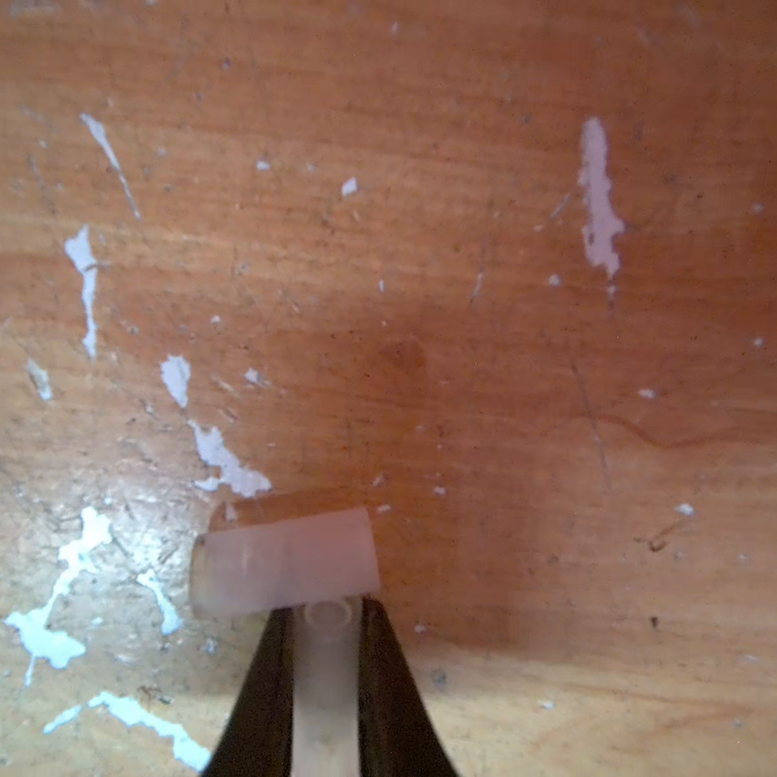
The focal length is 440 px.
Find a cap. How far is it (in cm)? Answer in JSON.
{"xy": [285, 561], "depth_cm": 8.6}
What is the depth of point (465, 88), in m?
0.082
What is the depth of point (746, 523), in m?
0.097
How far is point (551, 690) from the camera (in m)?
0.102
